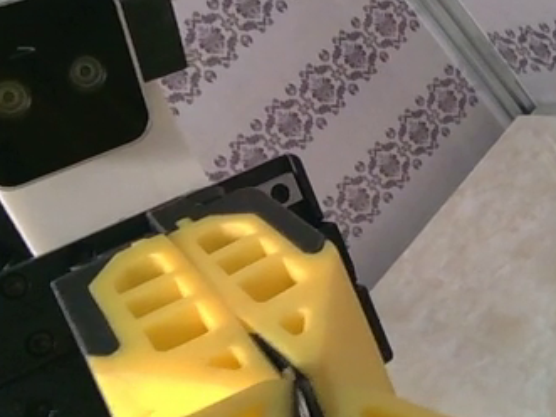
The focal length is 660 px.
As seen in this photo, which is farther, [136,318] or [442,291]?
[442,291]

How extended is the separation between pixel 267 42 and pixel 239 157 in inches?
5.44

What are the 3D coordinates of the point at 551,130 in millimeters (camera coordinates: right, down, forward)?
(322, -92, 754)

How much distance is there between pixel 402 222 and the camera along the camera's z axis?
2.772ft

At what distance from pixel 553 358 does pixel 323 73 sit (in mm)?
426

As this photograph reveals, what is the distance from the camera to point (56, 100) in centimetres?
16.2

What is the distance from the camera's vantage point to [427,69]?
840mm

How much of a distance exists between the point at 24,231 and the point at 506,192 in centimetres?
64.9

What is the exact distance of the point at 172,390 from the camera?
10.9cm

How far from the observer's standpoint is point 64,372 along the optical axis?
0.166 m

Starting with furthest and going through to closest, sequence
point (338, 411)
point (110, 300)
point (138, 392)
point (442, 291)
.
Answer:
point (442, 291) → point (110, 300) → point (138, 392) → point (338, 411)

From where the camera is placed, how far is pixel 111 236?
16.7 centimetres

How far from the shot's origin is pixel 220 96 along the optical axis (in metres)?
0.759

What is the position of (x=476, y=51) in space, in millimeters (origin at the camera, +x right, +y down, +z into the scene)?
(258, -204, 835)

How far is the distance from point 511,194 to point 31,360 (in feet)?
2.135

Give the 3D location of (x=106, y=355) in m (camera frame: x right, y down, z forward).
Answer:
(-0.029, 0.025, 0.118)

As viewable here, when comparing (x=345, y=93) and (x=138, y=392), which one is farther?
(x=345, y=93)

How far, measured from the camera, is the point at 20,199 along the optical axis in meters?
0.167

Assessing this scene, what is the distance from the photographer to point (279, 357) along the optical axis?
0.108 m

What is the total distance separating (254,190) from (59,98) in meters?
0.052

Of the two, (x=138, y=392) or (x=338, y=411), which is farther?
(x=138, y=392)

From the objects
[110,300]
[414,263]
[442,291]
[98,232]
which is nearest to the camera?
[110,300]

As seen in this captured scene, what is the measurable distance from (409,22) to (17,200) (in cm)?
73.3
